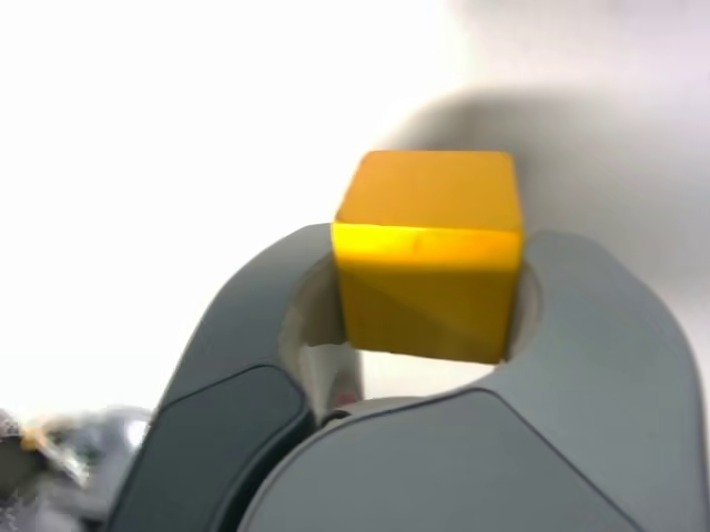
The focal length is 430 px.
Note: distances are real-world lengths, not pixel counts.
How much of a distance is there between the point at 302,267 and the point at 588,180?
15.3 cm

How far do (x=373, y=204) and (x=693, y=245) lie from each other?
185 mm

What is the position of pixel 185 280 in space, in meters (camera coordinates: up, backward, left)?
(-0.009, -0.278, 0.107)

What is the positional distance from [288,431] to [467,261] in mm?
49

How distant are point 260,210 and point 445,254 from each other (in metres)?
0.16

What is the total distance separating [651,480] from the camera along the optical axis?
1.99 inches

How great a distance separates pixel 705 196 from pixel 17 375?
525 mm

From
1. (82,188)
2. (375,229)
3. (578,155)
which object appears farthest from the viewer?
(82,188)

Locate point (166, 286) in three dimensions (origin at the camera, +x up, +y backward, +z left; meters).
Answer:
(-0.013, -0.285, 0.122)

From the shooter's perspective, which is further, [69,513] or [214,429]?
[69,513]

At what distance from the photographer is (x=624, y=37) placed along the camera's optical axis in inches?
6.16

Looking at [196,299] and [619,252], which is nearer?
[619,252]

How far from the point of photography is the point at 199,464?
6.2 cm

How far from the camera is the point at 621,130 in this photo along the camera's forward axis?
0.18 meters

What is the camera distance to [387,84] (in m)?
0.18

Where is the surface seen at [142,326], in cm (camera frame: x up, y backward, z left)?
(-4.4, -31.6, 15.3)

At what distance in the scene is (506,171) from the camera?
0.10 meters

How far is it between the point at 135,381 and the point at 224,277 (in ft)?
0.55

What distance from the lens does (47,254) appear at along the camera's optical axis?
28.8cm

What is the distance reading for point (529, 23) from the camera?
0.16m

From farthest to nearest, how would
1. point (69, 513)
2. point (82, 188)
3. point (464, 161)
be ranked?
point (69, 513) → point (82, 188) → point (464, 161)

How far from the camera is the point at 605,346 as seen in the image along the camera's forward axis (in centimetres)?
6.7

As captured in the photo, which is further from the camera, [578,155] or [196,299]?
[196,299]
